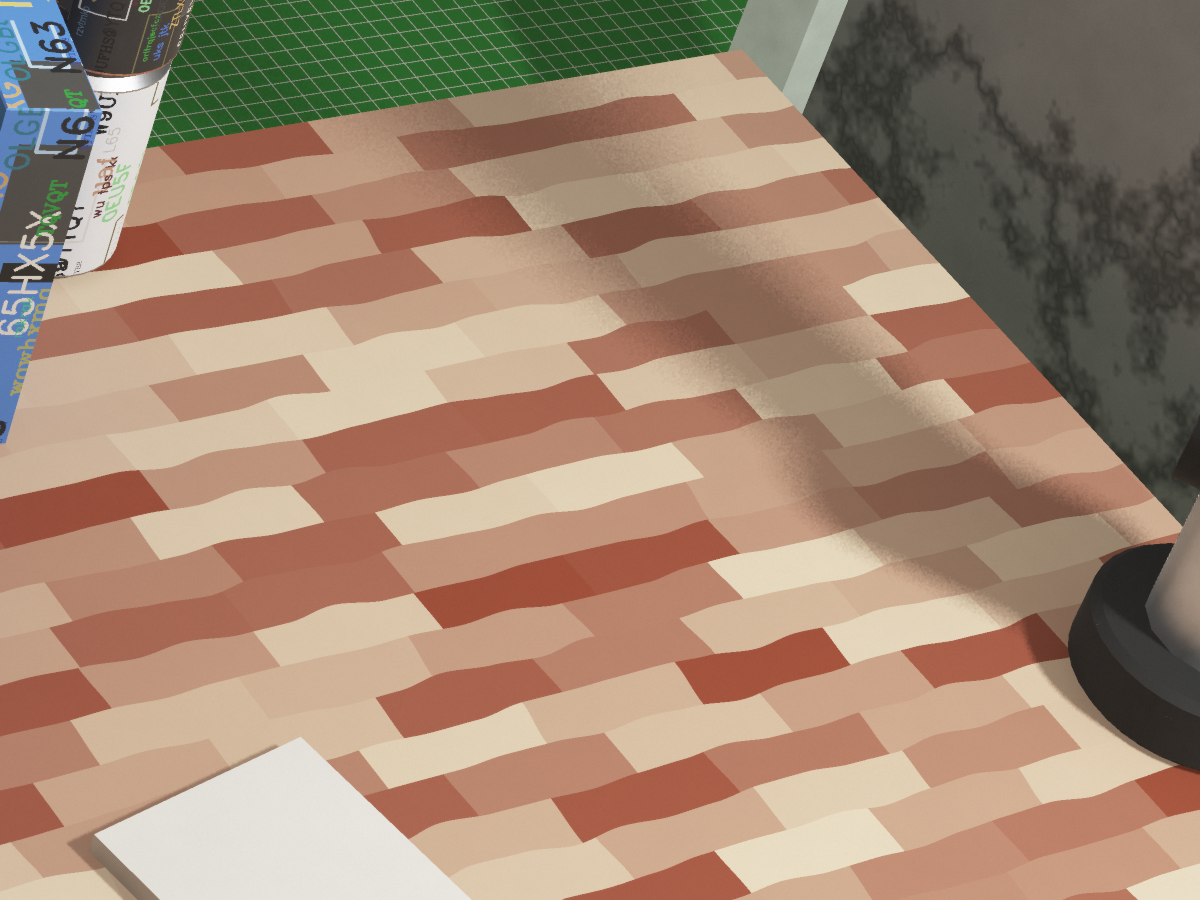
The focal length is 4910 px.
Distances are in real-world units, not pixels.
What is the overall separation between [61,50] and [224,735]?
0.28 m

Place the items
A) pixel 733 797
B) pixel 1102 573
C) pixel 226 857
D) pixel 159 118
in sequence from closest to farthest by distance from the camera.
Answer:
pixel 226 857, pixel 733 797, pixel 1102 573, pixel 159 118

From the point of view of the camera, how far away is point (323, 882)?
1.88 metres

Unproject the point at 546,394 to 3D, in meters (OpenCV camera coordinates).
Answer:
(-0.024, -0.024, 2.160)

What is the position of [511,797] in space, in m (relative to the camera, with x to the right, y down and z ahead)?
(-0.035, 0.138, 1.956)

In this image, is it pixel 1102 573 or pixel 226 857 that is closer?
pixel 226 857

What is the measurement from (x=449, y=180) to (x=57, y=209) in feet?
1.14

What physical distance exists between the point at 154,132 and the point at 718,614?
1421mm

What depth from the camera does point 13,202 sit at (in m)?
1.94

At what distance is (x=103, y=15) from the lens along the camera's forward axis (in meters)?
2.03

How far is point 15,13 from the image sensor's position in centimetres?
195.2

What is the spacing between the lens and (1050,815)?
204.6cm

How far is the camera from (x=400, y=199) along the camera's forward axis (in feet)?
7.34

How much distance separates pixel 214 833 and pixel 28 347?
0.24 meters

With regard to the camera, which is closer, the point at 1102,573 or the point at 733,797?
the point at 733,797

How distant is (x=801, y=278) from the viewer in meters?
2.28

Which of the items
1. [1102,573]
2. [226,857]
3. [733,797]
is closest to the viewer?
[226,857]

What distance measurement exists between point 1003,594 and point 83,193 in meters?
0.44

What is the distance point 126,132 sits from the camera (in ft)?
6.80

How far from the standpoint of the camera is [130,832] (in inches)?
73.42

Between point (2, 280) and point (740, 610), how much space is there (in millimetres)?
351

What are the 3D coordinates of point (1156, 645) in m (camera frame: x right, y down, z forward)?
(0.238, 0.083, 2.096)

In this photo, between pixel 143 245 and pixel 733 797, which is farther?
pixel 143 245
